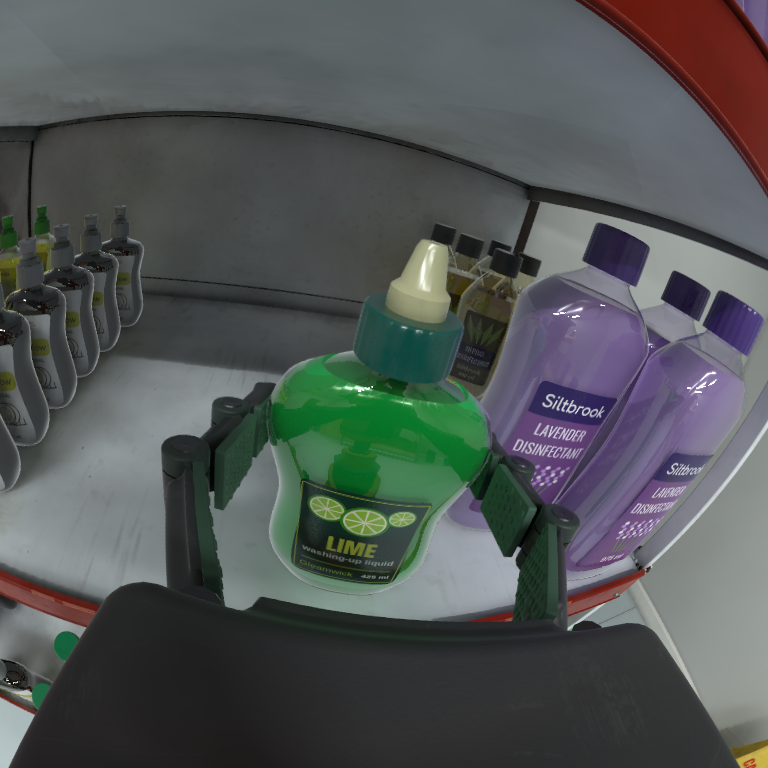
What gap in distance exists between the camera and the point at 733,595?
841mm

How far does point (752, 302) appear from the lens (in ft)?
2.748

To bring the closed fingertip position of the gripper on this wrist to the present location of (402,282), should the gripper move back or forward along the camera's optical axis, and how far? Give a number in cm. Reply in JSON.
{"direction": "back", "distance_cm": 5.1}

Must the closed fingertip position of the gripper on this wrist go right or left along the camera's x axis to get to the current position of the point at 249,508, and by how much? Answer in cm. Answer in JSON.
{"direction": "left", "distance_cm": 9.7}

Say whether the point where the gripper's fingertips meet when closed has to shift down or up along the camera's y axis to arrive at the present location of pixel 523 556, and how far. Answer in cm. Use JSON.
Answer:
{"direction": "down", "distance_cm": 3.6}

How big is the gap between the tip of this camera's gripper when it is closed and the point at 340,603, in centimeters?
12.2

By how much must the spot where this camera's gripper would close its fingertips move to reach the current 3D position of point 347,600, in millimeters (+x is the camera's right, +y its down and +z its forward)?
(-19, 114, 37)

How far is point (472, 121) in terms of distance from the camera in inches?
9.61

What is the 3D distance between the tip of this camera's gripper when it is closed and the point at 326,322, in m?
0.427

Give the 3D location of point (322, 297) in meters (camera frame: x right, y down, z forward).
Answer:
(-0.102, -0.143, 0.580)

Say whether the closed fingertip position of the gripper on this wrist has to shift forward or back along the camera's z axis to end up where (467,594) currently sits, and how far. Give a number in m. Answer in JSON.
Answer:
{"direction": "forward", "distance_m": 0.058}

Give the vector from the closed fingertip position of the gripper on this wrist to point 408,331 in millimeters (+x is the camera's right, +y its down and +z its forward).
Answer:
(12, -43, -57)

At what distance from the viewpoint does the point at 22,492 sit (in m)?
0.173

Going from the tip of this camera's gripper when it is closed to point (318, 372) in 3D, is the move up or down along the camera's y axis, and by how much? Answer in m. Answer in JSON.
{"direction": "up", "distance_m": 0.031}

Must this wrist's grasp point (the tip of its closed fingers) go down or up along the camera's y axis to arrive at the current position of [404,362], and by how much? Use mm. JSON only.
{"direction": "up", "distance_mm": 34}

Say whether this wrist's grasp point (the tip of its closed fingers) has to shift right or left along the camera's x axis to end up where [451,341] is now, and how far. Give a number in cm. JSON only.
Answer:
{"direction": "right", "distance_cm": 2.7}

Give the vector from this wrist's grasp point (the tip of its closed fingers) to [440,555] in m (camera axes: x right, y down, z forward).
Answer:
(0.048, 0.105, 0.085)

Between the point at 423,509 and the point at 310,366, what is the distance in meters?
0.078

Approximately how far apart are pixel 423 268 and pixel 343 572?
0.159m

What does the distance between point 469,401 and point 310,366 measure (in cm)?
6.4
